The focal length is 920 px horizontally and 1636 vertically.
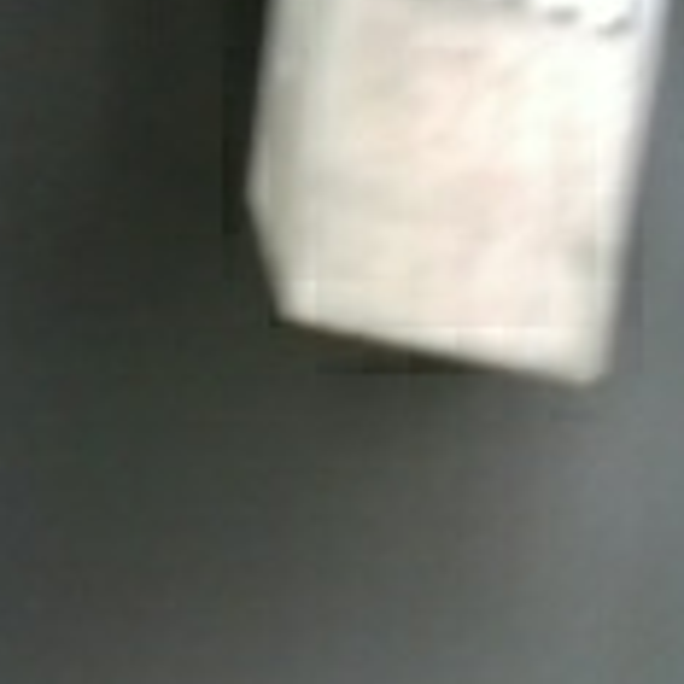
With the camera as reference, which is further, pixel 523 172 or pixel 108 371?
pixel 108 371

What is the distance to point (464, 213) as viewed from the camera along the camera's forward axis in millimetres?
85

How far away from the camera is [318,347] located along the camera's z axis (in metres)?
0.117

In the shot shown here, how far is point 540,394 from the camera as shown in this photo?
0.408 feet

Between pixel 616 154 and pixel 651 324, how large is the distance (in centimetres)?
4.2

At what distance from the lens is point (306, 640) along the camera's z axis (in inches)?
4.84

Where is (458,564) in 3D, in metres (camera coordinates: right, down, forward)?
(0.015, 0.016, 0.126)

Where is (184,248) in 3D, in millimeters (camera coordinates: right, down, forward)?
(-19, -6, 111)

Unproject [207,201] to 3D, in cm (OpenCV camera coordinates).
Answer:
(-1.6, -1.0, 11.1)

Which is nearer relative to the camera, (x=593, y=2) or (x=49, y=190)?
(x=593, y=2)

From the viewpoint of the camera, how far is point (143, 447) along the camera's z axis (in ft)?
0.375

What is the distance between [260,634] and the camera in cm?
12.1

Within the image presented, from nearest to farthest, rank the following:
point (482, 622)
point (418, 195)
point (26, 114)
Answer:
point (418, 195), point (26, 114), point (482, 622)

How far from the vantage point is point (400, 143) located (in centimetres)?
8.3

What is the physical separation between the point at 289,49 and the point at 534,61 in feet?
0.083

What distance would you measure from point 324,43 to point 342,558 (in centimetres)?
5.2

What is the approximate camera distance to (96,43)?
0.105 meters

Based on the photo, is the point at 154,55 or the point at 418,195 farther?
the point at 154,55

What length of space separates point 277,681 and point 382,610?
15 millimetres

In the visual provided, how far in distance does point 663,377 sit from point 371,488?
0.039m

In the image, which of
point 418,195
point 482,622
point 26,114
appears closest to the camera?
point 418,195

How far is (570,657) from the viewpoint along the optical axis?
0.431 feet
